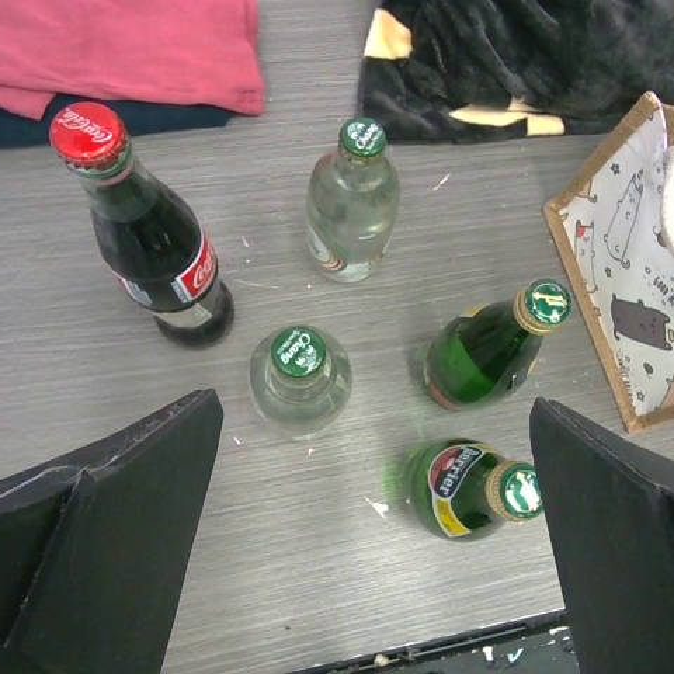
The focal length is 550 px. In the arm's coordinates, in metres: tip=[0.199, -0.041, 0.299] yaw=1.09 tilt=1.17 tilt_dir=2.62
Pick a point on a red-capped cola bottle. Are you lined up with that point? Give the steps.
Red-capped cola bottle: pixel (150, 233)
Spot straight below the gripper: (336, 465)
Error right in the picture ≈ -0.101 m
Error up in the picture ≈ 0.098 m
Picture right, in the arm's axes = (cos(yaw), sin(yaw)) = (cos(1.09), sin(1.09)) = (0.462, 0.887)
Picture up, in the arm's axes = (-sin(yaw), cos(yaw)) = (-0.887, 0.462)
Move = error right × picture right + error up × picture up = -0.101 × (0.462, 0.887) + 0.098 × (-0.887, 0.462) = (-0.134, -0.044) m
New position = tip + move = (0.199, -0.041) + (-0.134, -0.044) = (0.065, -0.085) m
Distance to move = √((-0.134)² + (-0.044)²) = 0.141 m
Lined up (within 0.02 m)? 0.141 ≥ 0.02, so no
